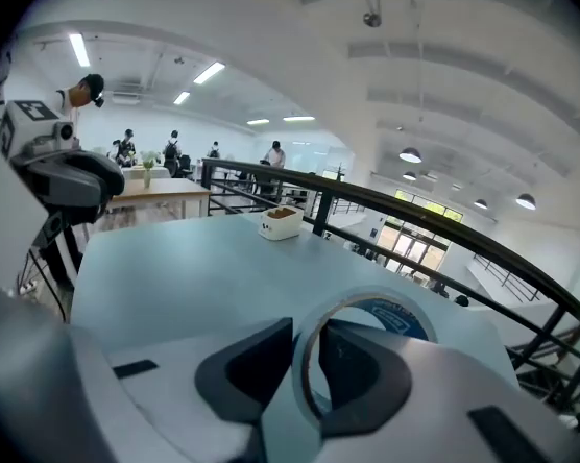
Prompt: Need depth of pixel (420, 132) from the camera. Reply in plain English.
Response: The depth is 357.7 centimetres.

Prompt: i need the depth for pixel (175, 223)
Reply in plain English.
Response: Roughly 54.7 centimetres from the viewpoint.

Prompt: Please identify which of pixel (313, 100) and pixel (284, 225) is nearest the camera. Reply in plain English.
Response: Pretty sure it's pixel (284, 225).

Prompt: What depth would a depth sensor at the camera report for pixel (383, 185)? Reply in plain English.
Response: About 589.3 centimetres from the camera.

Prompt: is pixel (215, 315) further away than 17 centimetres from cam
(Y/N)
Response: Y

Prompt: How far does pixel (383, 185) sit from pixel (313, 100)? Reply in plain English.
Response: It comes to 486.9 centimetres.

